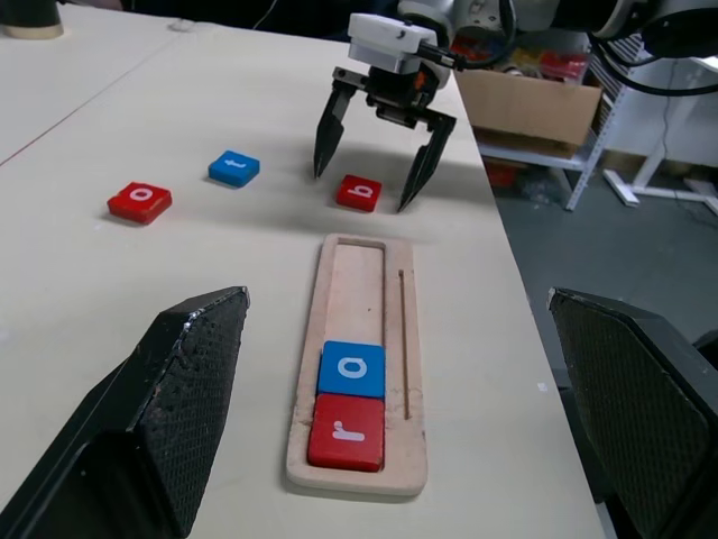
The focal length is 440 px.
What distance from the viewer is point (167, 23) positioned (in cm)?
72.3

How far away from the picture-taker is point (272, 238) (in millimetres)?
320

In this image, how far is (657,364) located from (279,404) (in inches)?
7.26

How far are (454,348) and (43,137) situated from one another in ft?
1.31

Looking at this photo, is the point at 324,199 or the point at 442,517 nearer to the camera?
the point at 442,517

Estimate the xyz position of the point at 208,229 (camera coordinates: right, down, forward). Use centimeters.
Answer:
(-11.4, -2.7, 32.0)

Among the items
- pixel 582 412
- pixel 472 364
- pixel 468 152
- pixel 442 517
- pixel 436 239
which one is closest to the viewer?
pixel 582 412

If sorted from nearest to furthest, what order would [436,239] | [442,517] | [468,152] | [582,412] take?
[582,412], [442,517], [436,239], [468,152]

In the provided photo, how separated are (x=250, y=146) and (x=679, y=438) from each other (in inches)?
16.19

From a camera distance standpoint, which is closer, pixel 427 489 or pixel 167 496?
pixel 167 496

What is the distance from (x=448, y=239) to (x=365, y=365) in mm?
151

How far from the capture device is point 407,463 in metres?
0.20

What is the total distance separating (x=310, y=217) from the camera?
345mm

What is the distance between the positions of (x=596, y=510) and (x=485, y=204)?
0.837 ft

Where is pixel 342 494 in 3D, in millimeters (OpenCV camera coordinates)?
(-10, 100, 191)

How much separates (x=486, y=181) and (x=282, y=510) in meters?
0.34

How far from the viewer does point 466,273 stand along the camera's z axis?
31.8cm

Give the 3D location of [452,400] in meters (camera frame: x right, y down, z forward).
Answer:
(0.047, 0.071, 0.235)

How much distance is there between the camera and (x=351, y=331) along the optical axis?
25.8cm

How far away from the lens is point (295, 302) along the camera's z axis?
0.898ft

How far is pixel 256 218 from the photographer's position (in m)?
0.34

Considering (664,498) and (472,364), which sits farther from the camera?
(472,364)

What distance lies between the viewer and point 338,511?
0.610 ft
